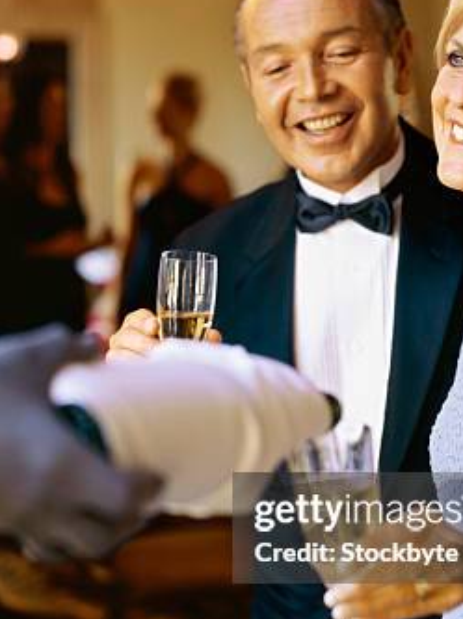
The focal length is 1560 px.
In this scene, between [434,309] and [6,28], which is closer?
[434,309]

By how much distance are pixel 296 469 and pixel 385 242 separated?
1.19 meters

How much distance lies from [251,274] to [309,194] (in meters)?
0.16

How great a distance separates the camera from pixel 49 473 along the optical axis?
892 mm

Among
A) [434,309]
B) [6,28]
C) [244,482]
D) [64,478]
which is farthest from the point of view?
[6,28]

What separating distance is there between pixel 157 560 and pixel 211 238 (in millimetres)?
2301

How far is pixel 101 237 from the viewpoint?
6.48 metres

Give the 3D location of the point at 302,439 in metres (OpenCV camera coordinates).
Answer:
(0.05, 0.09, 1.06)

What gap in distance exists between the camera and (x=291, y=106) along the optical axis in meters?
2.45

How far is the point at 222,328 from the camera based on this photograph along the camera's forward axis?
258 cm

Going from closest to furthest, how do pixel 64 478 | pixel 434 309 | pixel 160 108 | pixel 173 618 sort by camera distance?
pixel 64 478, pixel 434 309, pixel 173 618, pixel 160 108

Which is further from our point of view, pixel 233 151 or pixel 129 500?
pixel 233 151

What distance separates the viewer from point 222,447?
0.99 meters

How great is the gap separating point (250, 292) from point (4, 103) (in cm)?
347

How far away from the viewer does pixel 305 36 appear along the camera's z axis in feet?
8.06

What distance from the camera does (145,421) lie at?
955mm

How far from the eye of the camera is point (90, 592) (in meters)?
6.07

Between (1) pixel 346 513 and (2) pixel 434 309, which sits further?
(2) pixel 434 309

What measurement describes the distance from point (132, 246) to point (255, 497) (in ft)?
18.4

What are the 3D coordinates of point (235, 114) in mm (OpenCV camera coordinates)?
(35, -1800, 14392)

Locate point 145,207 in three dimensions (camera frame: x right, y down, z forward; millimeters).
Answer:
(-338, -404, 6176)

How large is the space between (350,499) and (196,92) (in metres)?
6.30

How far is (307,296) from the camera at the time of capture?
8.43 feet
